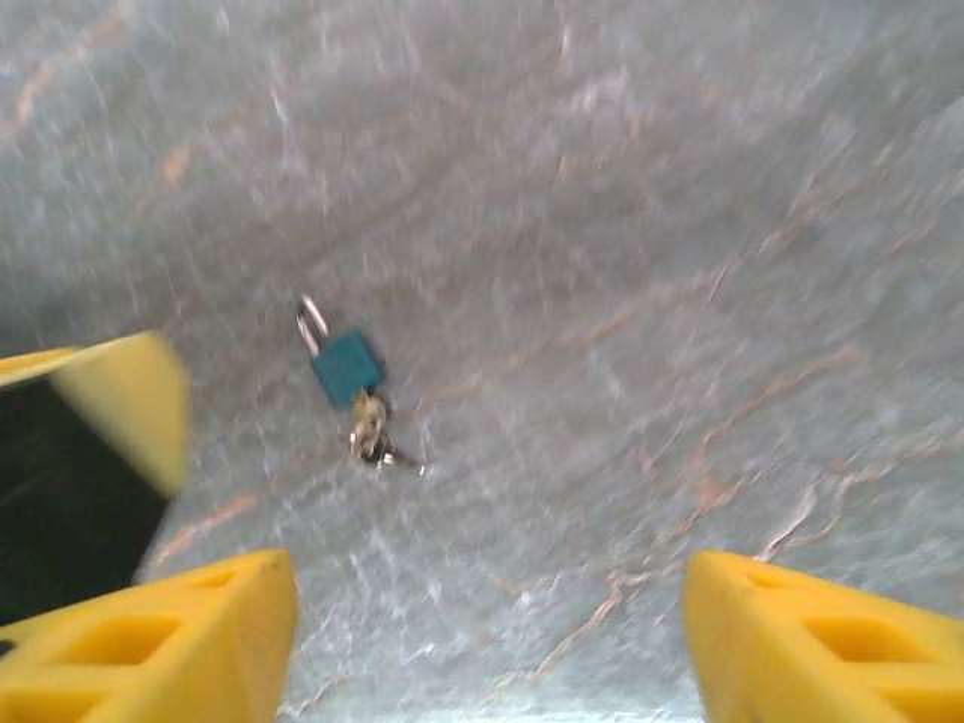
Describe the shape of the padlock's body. The padlock's body is a rectangular block.
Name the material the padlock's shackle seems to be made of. Shiny metal
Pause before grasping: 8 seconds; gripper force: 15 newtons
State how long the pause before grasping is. The pause before grasping is 8 seconds.
remaining TCP advance to the padlock at (347, 366)? Report lengths in cm. 14.7 centimetres
Fingertips to the keys at (369, 434), what's the distance? Report lengths in cm. 15.7 centimetres
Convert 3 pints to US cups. 6 cups
Looking at the gripper, is the padlock at (347, 366) off to its left or its right? left
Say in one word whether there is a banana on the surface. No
